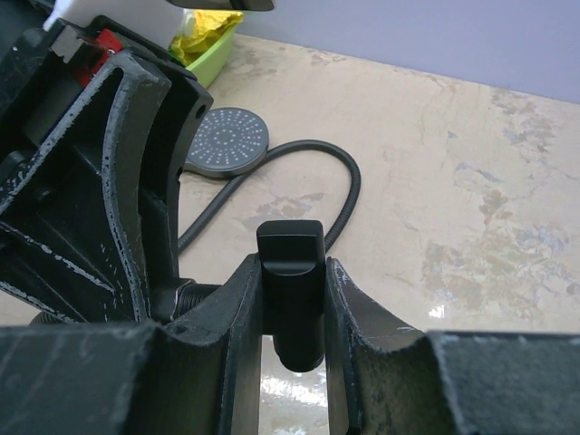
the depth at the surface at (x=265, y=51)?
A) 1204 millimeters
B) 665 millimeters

B) 665 millimeters

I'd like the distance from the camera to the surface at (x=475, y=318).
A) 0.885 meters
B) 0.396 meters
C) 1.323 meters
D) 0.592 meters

B) 0.396 meters

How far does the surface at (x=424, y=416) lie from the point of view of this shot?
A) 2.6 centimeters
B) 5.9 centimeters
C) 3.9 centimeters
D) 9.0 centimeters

C) 3.9 centimeters

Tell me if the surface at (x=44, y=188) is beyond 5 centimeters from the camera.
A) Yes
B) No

A) Yes

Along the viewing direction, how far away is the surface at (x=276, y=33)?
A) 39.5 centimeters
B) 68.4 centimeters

B) 68.4 centimeters

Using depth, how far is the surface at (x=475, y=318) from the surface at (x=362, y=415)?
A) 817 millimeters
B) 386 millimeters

B) 386 millimeters

